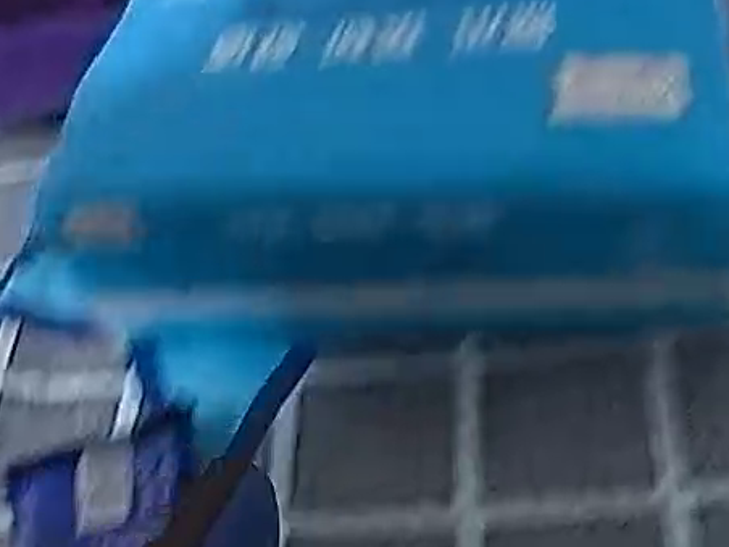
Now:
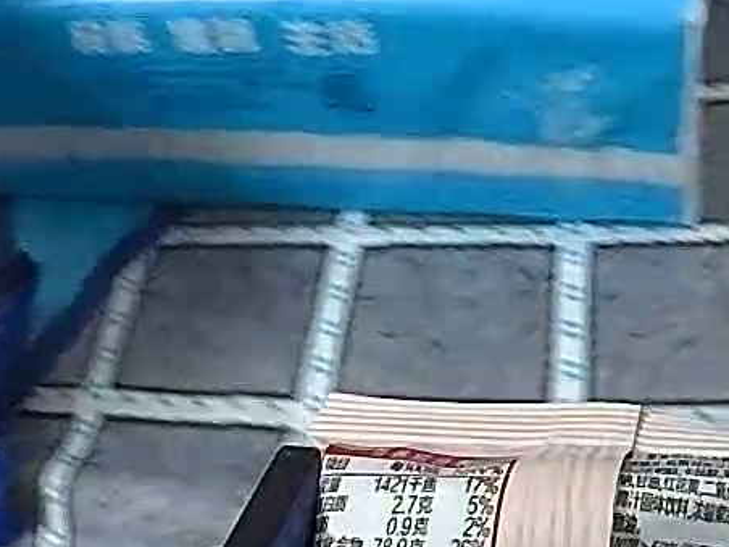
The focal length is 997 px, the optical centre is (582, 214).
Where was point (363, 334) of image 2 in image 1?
[498, 445]
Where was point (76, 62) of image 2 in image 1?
[225, 246]
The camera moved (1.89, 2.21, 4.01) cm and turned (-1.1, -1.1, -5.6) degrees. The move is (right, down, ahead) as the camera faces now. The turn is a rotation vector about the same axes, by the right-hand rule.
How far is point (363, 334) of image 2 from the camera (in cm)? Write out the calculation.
Same point in image 1: (498, 445)
Lens distortion: small
Corrected for the turn = (498, 445) rotated by (1.1, 1.1, 5.6) degrees = (496, 416)
Disparity in x = 496 − 363 = 133 px
Pixels from centre = 496 − 582 = -86 px
Depth = (focal length × move right − pixels from centre × move ahead) ÷ disparity = (997 × 1.89 − (-86) × 4.01) ÷ 133 = (1884.33 − (-344.86)) ÷ 133 = 2229.19 ÷ 133 = 16.8 cm
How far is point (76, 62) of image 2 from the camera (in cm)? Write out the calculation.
Same point in image 1: (225, 246)
Lens distortion: too large to triangulate
Depth ≈ 15.6 cm
